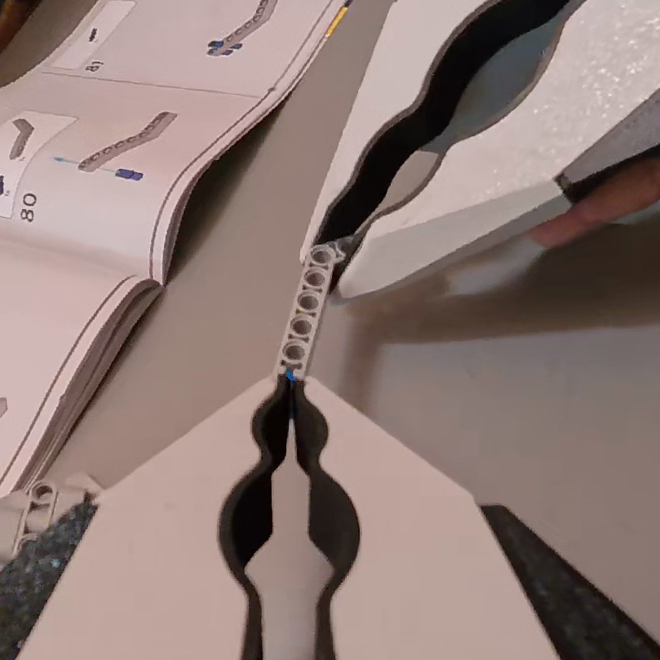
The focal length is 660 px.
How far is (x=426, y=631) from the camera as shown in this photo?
0.237 feet

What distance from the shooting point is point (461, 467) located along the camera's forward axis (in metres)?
0.171

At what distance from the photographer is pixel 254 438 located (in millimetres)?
110

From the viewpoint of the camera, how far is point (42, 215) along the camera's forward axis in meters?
0.244

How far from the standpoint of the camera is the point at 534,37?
0.188 metres

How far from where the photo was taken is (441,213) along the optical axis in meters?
0.160

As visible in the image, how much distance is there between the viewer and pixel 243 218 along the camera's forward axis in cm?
24.3
